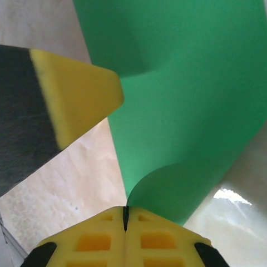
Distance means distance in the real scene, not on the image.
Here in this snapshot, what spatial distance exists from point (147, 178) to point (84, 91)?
0.068 m

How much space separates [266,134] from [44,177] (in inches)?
9.44

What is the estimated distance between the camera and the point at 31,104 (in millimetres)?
71

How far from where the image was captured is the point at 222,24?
83 mm

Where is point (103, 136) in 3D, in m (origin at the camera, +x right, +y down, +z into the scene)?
(-0.021, 0.002, 0.153)

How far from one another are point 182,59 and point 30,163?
7.5 cm

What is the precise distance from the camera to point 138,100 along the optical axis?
0.121 m

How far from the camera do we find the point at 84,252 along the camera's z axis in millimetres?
60

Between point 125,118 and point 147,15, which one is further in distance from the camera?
point 125,118

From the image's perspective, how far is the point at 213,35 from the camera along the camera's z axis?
3.37 inches

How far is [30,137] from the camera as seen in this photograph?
71 millimetres

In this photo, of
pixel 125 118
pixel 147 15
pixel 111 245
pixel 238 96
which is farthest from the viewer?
pixel 125 118

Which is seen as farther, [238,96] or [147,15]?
[147,15]

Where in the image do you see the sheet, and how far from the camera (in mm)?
[186, 100], 100 mm

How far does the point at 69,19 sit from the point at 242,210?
152 millimetres

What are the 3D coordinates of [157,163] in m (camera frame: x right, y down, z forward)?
(0.013, 0.017, 0.122)

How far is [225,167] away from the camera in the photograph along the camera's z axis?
9.6cm

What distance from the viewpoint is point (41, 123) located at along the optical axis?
0.072 metres
